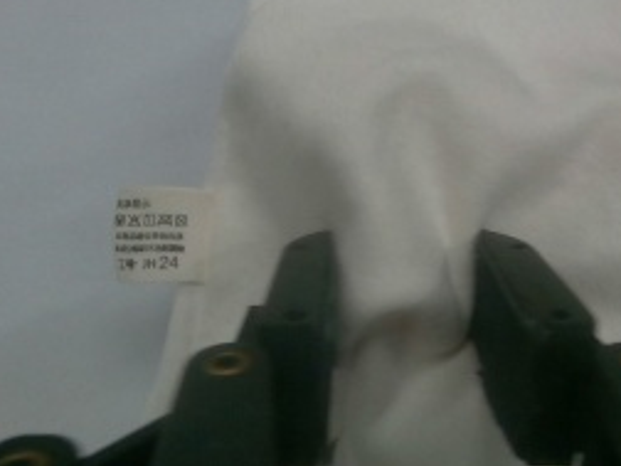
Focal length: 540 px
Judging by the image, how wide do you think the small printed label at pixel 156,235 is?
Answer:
About 2.2 centimeters across.
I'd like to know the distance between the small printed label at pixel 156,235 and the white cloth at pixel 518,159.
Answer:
Just about 8.9 centimeters.
